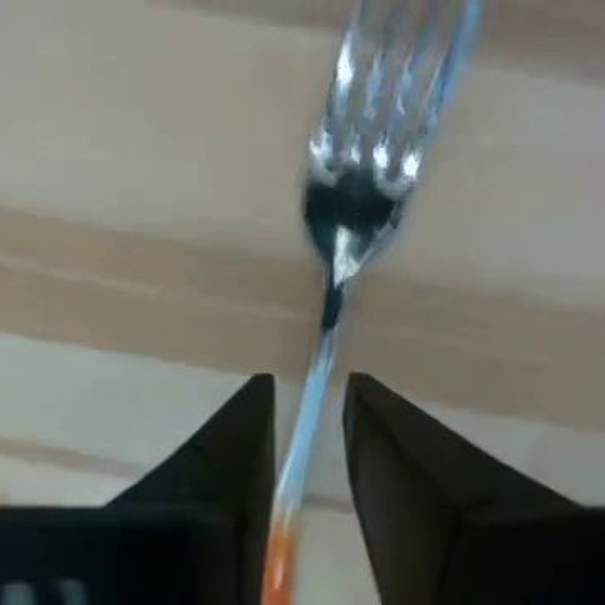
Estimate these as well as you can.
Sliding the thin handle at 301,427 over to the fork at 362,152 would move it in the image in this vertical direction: up.
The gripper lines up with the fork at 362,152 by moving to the right.
